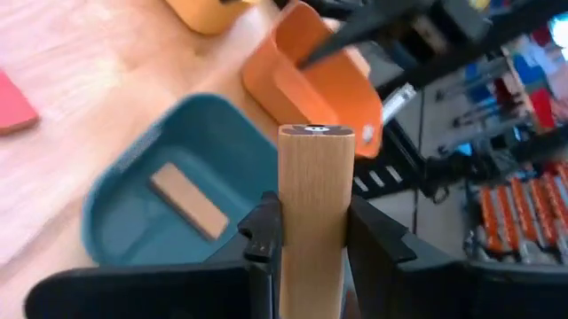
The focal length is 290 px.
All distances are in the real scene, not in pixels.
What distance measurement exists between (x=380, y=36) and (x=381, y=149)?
43.4cm

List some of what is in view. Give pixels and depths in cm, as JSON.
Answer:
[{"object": "tan wooden block", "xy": [315, 178], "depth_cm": 9.2}]

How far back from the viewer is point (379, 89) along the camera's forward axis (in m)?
0.522

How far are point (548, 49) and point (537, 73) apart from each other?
44.0 centimetres

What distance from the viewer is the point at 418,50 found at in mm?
215

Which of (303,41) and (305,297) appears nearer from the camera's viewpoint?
(305,297)

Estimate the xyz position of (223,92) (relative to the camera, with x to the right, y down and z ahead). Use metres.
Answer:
(-0.074, -0.082, 0.339)

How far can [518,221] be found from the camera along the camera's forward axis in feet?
8.528

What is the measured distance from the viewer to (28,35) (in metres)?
0.222

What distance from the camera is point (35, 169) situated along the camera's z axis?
0.651ft

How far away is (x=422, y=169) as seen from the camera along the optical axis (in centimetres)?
63.4

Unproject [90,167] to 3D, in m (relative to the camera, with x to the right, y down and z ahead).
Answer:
(-0.152, 0.004, 0.222)

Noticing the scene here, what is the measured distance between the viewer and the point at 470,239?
2.834 metres

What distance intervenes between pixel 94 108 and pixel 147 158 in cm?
5.8

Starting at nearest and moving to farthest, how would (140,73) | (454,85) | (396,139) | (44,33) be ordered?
1. (44,33)
2. (140,73)
3. (396,139)
4. (454,85)

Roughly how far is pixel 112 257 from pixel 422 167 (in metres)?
0.612

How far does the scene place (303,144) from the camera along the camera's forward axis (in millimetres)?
91

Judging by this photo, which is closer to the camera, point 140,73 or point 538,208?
point 140,73
